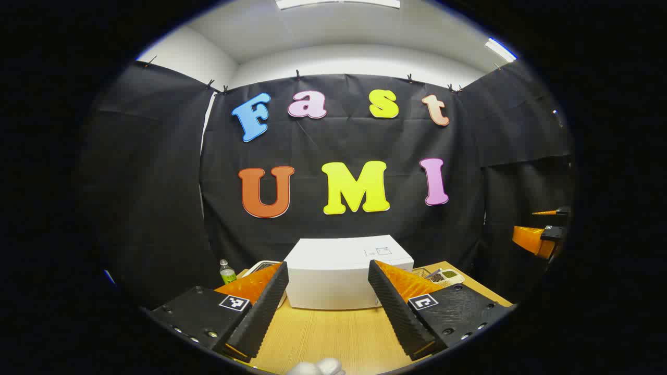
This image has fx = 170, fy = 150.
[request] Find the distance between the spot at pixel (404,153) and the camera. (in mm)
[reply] Roughly 819 mm.
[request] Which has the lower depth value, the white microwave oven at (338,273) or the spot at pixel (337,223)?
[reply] Going with the white microwave oven at (338,273).
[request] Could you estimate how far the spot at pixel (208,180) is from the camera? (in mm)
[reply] Looks like 718 mm.
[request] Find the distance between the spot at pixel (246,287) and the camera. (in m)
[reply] It's about 0.086 m away.
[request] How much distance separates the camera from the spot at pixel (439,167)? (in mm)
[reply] 778 mm, roughly.
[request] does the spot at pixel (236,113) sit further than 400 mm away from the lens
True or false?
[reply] True
